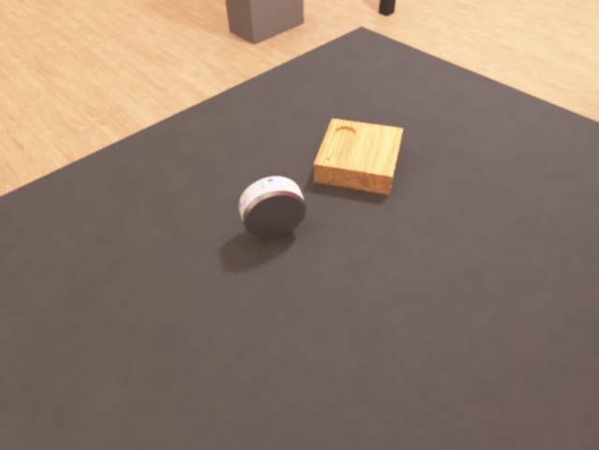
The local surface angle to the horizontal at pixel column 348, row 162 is 0 deg.
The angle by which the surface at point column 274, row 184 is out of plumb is 82 deg.
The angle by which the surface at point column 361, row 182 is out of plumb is 0 deg.
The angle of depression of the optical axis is 47 deg.
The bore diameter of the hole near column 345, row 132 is 34 mm.
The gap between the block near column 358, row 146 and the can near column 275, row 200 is 75 mm.
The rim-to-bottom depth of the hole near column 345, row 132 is 5 mm.
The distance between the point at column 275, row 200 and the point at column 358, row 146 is 198 mm.
